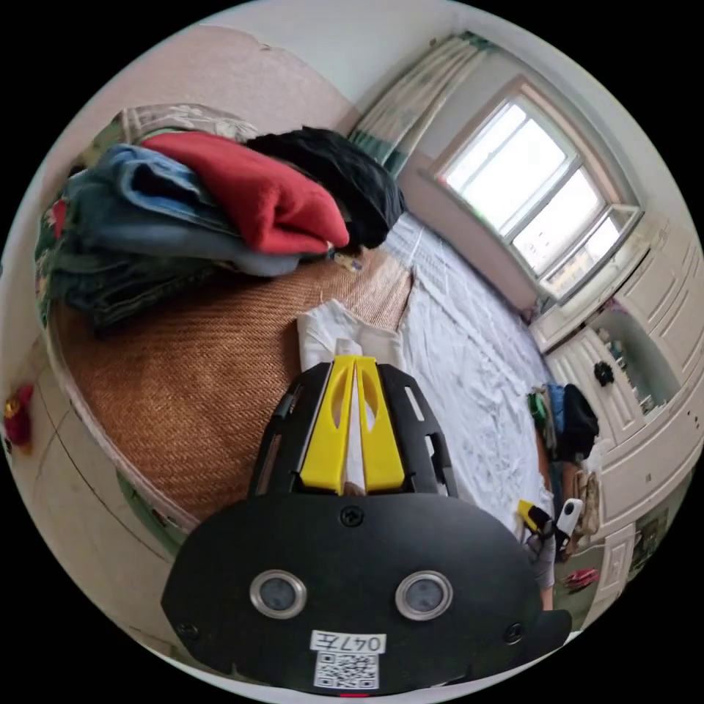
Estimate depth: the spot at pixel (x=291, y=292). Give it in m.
Close to 0.612 m.
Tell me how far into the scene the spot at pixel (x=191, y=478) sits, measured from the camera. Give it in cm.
Its depth is about 25.8 cm.
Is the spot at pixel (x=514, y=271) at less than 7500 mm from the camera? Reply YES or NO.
YES.
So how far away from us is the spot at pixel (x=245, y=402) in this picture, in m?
Close to 0.379 m.
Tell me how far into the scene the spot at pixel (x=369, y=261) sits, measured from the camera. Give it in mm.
It's about 1084 mm away.
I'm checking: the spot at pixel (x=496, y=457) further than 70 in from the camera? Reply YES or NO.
NO.
